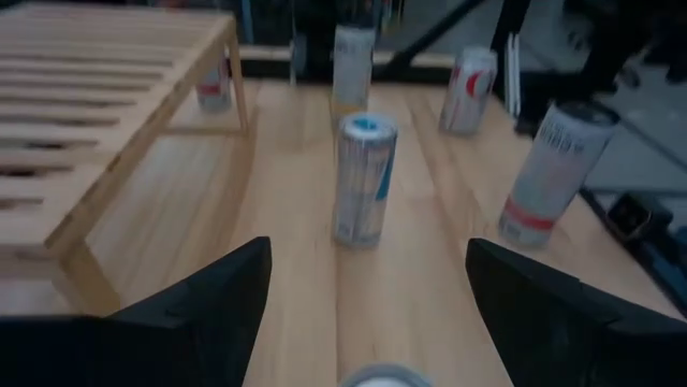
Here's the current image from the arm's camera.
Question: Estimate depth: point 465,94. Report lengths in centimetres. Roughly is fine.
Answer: Approximately 53 cm.

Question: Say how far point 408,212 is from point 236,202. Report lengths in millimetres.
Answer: Approximately 209 mm.

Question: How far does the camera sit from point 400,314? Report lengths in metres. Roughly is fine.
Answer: Approximately 0.32 m.

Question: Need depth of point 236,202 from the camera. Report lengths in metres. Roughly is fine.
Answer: Approximately 0.42 m.

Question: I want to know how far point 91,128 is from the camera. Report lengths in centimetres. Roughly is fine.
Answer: Approximately 22 cm.

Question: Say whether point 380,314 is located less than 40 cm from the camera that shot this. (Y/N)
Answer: Y.

